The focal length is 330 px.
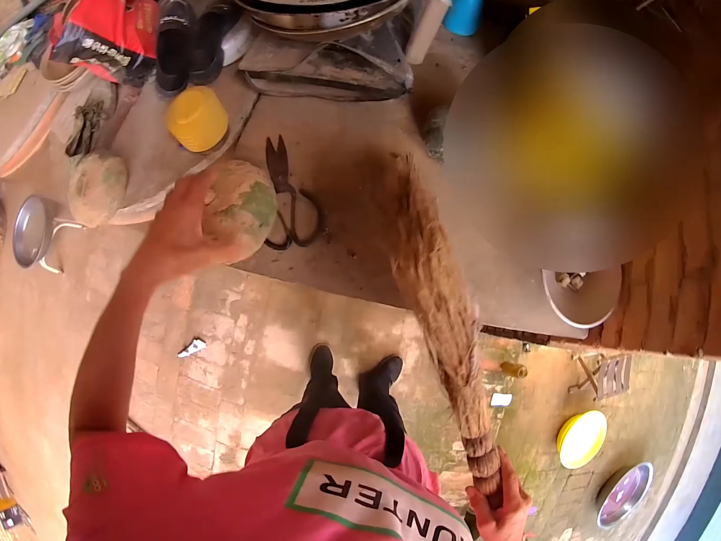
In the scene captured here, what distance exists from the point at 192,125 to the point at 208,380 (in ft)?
3.780

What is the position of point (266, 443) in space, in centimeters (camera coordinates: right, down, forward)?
(-15.1, 28.2, 46.0)

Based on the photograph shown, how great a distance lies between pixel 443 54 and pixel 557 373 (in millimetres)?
1478

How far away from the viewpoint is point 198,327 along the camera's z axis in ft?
4.103

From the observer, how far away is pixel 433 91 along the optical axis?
0.535 meters

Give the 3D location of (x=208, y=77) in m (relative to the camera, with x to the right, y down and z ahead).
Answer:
(-0.290, -0.356, 0.487)

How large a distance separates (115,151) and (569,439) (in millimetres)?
1951

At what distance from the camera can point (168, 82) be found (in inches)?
18.14

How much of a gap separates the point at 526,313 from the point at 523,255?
0.096 meters

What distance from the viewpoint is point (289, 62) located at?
452 mm

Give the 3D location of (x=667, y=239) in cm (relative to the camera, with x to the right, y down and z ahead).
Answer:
(50.0, -3.6, 35.1)

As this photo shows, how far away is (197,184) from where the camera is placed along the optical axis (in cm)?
34.6

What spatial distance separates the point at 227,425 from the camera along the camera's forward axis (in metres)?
1.229

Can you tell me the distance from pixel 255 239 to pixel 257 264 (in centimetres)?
6.6

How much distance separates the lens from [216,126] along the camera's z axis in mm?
456

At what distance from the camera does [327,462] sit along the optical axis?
277mm

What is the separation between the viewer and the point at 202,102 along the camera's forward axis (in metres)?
0.411

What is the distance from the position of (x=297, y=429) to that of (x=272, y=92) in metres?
0.572
